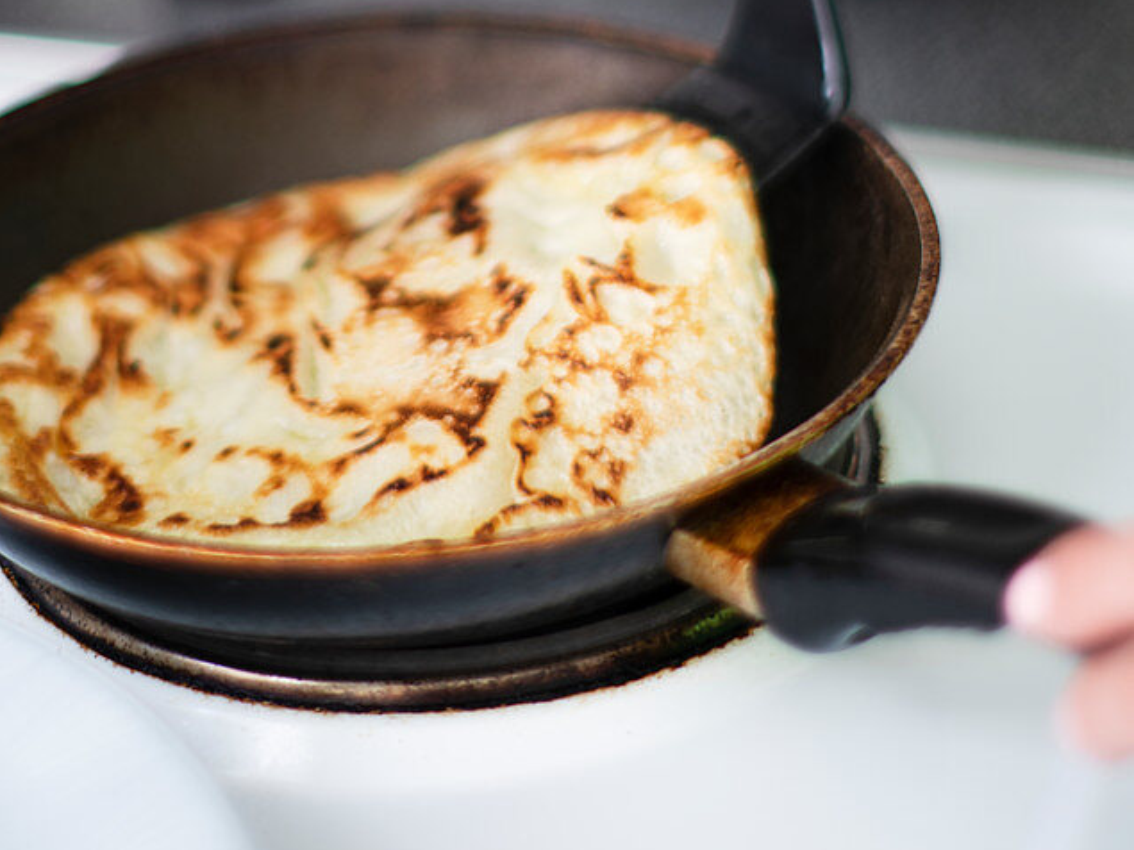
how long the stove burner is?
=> 16.0 cm
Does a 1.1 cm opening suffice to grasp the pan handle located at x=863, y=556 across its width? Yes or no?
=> no
